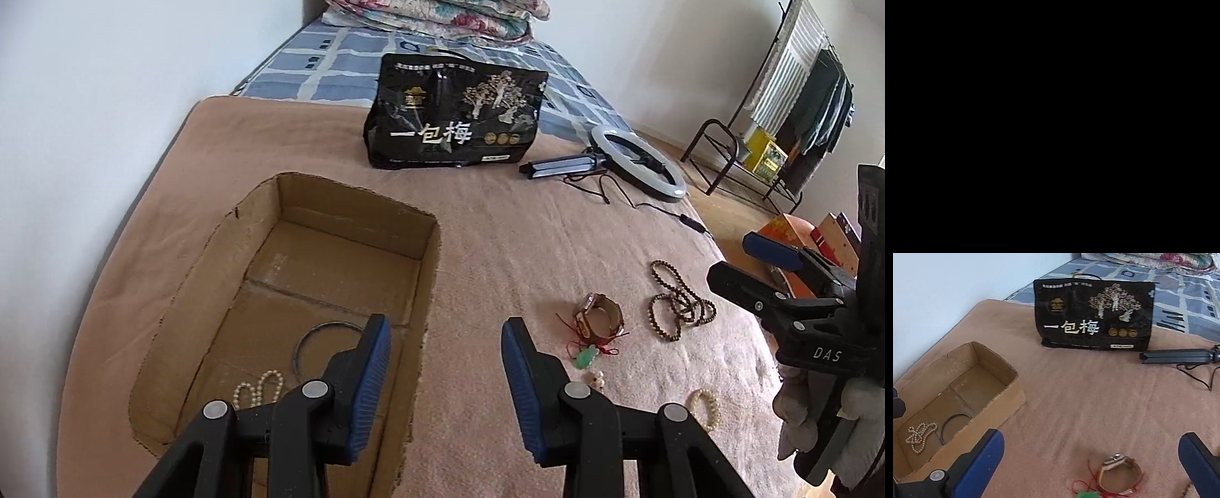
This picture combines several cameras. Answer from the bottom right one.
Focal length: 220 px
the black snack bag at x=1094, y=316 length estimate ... 23.4 centimeters.
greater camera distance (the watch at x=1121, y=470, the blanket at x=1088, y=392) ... The blanket.
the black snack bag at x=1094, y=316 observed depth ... 41.5 centimeters.
